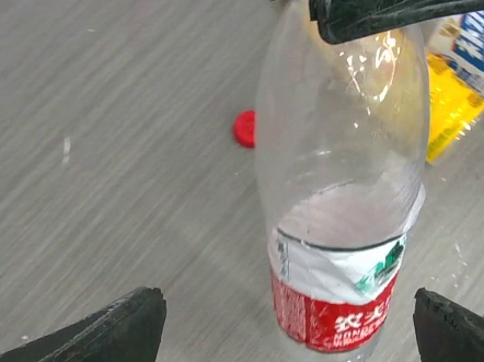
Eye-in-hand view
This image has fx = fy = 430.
Q1. From the wrist camera's view, if the gripper slides right, is it moving toward or away from the small round red plastic cap at (244, 125)?
a. toward
b. away from
A1. b.

Q2. If the bottle at (342, 111) and the small round red plastic cap at (244, 125) swapped places, would the bottle at (342, 111) end up farther from the camera than it is now?
a. no
b. yes
A2. b.

Q3. Which of left or right would make the claim 'the small round red plastic cap at (244, 125) isn't on the gripper's ___' a lie, judging by the camera view?
a. right
b. left
A3. b.

